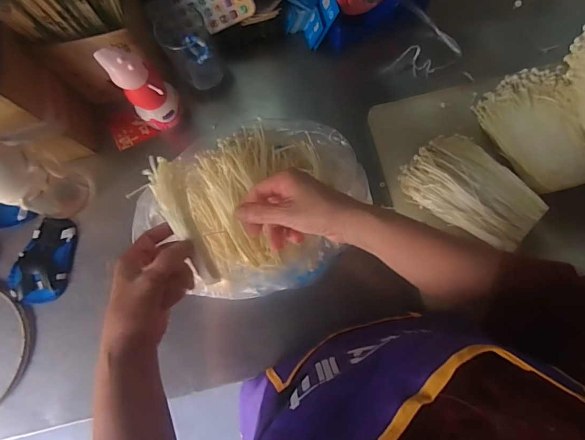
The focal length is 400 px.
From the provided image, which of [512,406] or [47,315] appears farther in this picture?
[47,315]

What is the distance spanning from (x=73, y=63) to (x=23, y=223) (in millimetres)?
250

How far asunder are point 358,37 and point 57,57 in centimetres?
45.9

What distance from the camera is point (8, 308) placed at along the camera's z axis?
23.66 inches

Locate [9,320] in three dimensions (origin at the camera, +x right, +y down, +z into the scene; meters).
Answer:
(-0.401, 0.139, 0.600)

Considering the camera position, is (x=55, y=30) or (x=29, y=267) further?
(x=29, y=267)

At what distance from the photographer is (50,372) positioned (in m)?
0.59

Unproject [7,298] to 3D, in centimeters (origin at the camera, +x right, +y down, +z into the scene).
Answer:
(-40.5, 10.7, 59.8)

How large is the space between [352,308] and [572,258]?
32.7 cm

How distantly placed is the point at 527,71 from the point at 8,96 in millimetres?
653

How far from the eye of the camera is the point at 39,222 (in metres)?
0.59

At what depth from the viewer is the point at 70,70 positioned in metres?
0.54

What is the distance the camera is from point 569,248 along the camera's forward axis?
560 millimetres

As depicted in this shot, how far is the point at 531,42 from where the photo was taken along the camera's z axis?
0.74 m

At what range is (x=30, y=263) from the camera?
59.5cm

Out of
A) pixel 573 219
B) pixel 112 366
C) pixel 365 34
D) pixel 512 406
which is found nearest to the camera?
pixel 512 406

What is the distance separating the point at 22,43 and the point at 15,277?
1.064 feet

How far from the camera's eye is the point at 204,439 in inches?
23.44

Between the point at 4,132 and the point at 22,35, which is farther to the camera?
the point at 4,132

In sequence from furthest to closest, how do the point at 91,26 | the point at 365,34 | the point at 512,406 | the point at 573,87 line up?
1. the point at 365,34
2. the point at 91,26
3. the point at 573,87
4. the point at 512,406

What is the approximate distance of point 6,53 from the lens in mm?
457

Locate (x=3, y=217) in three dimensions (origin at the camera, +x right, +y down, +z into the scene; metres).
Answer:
(-0.425, -0.008, 0.608)

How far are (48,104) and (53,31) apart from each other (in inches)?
3.64
